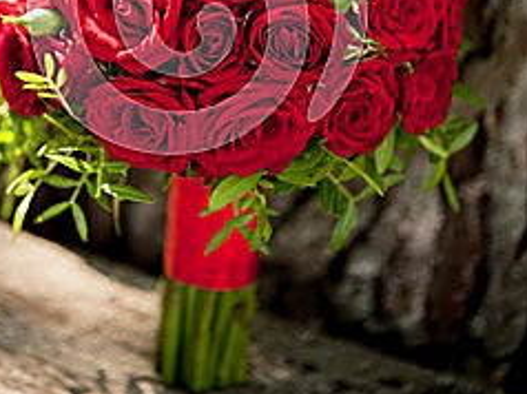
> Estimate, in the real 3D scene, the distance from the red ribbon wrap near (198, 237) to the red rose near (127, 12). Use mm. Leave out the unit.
182
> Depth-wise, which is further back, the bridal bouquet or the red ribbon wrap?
red ribbon wrap
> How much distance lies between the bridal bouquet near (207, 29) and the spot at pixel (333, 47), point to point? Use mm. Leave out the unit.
59
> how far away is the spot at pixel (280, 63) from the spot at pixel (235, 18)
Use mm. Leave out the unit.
28
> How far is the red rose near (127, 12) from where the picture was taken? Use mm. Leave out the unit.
858
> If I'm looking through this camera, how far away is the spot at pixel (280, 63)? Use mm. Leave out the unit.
859
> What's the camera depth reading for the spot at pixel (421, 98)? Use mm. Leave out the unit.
907
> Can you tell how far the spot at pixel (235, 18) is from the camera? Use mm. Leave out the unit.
858
